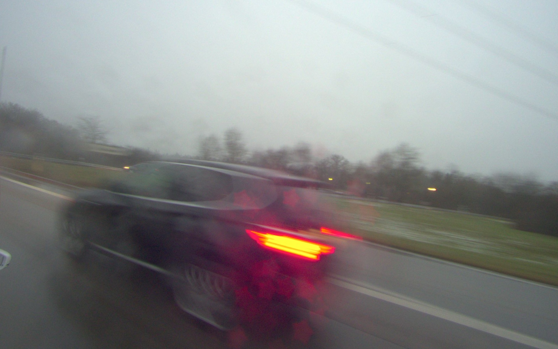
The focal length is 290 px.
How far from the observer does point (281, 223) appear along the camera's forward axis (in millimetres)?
2549

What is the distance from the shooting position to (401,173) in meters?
55.5

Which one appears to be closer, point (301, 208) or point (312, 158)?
point (301, 208)

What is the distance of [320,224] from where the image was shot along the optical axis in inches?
91.4

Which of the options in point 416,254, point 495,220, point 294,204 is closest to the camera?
point 294,204

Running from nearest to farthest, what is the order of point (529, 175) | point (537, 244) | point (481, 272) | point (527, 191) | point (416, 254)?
point (481, 272), point (416, 254), point (537, 244), point (527, 191), point (529, 175)

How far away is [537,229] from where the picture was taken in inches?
1245

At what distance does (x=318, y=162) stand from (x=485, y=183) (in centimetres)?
3203

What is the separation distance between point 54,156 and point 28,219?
11.2 m

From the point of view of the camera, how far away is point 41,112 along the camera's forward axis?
41.0 ft

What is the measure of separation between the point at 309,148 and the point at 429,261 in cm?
4778

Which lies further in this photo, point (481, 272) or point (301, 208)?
point (481, 272)

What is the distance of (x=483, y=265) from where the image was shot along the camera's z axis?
8602 millimetres

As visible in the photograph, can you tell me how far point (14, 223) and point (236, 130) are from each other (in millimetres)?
49505

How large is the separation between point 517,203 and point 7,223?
2381 inches

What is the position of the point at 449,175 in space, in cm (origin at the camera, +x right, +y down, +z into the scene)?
(3180, -117, 5395)

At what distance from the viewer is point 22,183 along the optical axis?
12.4 meters

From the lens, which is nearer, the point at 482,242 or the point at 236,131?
the point at 482,242

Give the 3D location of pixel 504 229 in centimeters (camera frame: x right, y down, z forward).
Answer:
(2447, 491, 3131)

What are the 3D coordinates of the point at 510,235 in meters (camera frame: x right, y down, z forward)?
(20.70, 4.60, 25.80)

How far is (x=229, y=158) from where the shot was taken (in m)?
53.2

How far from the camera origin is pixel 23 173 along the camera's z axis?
15942 mm

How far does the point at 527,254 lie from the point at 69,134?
3099cm
